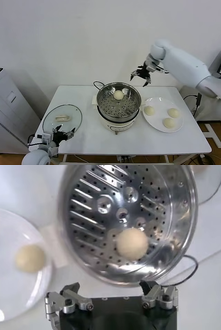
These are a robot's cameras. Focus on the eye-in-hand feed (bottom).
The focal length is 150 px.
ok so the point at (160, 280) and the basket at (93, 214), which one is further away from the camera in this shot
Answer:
point at (160, 280)
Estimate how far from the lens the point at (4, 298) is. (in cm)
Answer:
42.0
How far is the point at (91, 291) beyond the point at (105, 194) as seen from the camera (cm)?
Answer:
19.2
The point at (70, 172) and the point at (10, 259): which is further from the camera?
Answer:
point at (10, 259)
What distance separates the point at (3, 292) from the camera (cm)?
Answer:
41.7
